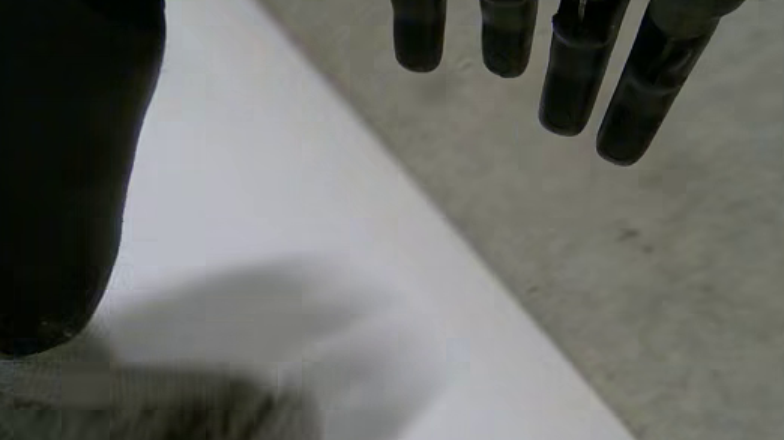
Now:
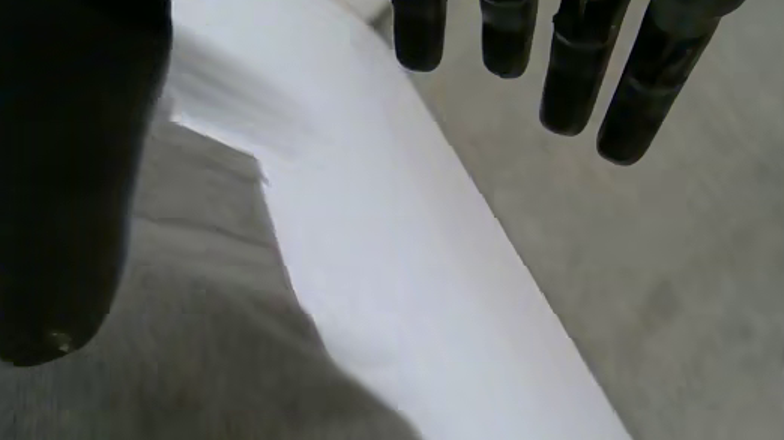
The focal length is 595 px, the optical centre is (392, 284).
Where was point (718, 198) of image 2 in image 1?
out of view
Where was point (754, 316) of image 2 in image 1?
out of view
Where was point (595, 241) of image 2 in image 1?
out of view
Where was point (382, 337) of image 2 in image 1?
out of view
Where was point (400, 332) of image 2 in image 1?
out of view
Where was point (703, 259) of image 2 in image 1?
out of view
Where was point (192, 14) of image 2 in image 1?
out of view
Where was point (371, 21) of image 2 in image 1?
out of view
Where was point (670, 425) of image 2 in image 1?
[363, 55]
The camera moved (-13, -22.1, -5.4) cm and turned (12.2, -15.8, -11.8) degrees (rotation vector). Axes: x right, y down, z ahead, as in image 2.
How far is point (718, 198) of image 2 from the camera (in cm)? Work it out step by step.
Match in image 1: out of view, so can't triangulate
Depth by eye: about 59.9 cm
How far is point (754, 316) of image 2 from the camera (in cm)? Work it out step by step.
Match in image 1: out of view, so can't triangulate
Depth by eye: about 56.8 cm
